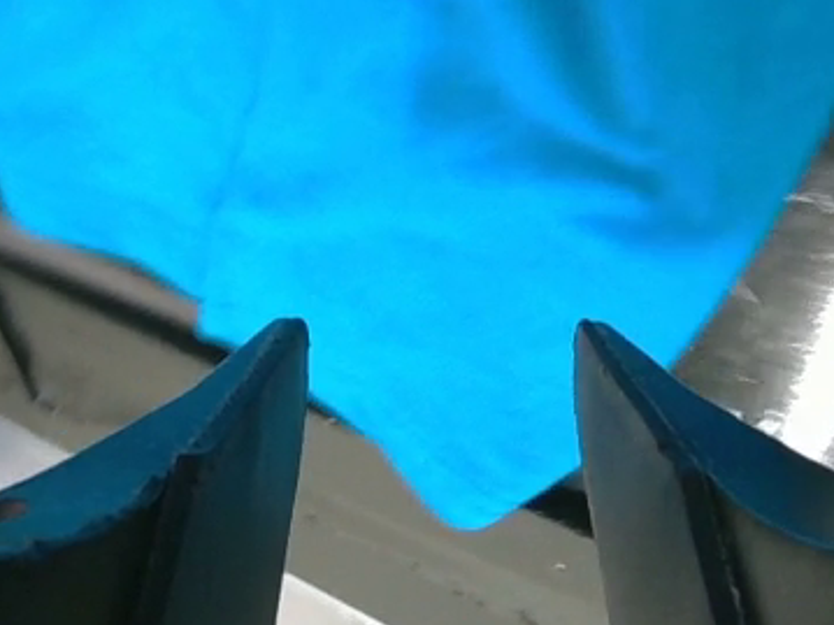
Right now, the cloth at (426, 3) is 6.2 cm from the gripper tips.
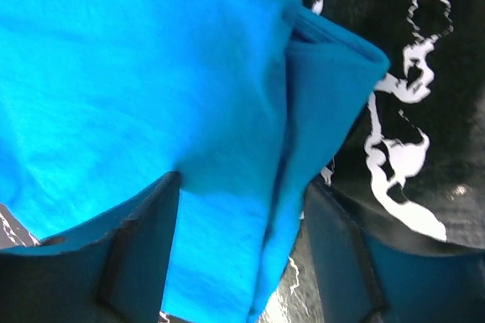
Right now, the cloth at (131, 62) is 7.1 cm from the gripper tips.
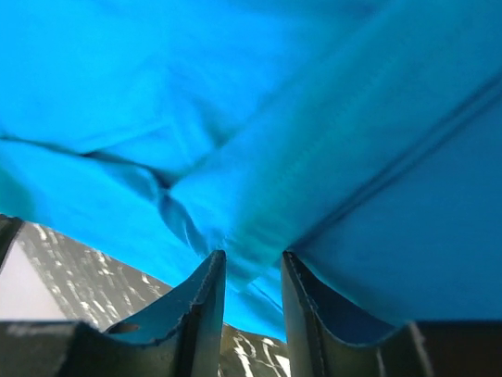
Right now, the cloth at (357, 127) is 6.7 cm from the gripper tips.
